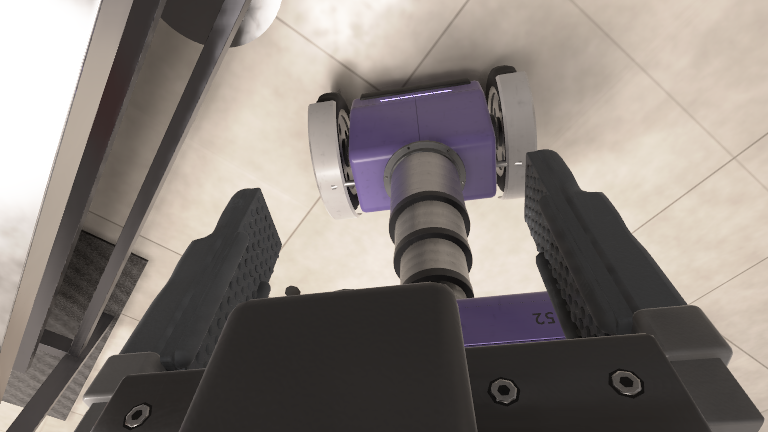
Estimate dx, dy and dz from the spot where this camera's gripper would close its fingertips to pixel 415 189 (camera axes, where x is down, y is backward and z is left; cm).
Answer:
(-4.7, -67.6, -5.8)

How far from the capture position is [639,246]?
9.9 cm

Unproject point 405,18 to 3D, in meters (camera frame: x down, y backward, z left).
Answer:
(-0.540, -1.156, -0.059)

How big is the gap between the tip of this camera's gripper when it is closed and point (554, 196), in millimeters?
59

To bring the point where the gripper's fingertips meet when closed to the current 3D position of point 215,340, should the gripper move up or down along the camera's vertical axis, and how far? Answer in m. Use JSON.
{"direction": "down", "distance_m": 0.039}

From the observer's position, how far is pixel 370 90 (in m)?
1.27

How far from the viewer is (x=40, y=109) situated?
354 mm

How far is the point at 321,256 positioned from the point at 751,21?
1501 mm

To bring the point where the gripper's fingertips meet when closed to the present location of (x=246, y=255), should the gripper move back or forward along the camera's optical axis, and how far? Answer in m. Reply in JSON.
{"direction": "back", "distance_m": 0.020}

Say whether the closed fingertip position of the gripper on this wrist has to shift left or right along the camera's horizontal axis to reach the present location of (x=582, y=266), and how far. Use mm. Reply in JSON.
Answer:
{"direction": "right", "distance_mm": 42}

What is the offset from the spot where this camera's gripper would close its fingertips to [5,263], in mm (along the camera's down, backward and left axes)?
(57, -299, 413)

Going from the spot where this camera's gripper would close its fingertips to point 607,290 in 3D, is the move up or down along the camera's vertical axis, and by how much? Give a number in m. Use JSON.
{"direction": "down", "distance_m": 0.021}

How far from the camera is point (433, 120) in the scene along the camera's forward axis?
1.01 meters

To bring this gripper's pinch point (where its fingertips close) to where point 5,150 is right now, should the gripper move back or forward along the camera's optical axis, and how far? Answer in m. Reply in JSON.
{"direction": "forward", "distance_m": 0.219}

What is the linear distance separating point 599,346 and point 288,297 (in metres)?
0.05

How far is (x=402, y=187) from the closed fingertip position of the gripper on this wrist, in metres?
0.72

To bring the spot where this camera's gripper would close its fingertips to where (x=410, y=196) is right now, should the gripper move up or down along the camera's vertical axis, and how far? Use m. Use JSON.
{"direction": "up", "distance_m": 0.032}

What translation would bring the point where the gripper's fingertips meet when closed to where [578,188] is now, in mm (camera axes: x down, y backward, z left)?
(-3, 36, -52)

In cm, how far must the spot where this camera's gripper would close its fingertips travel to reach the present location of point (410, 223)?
61.5

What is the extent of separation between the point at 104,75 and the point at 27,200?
149mm
